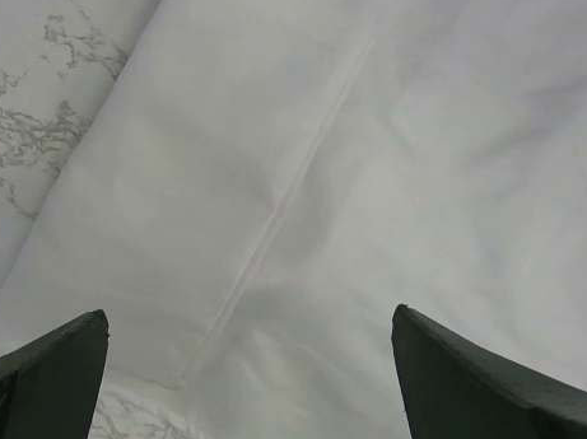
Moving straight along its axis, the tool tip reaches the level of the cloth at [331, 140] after 125 mm.
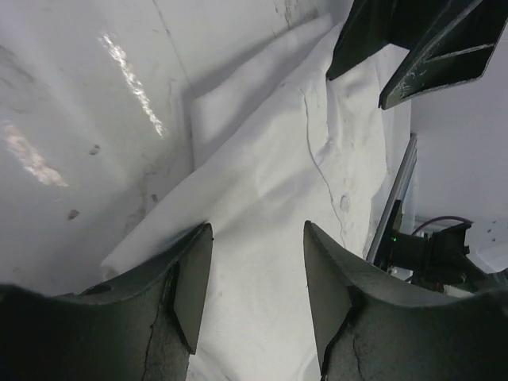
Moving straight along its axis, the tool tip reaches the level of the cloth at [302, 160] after 61 mm.
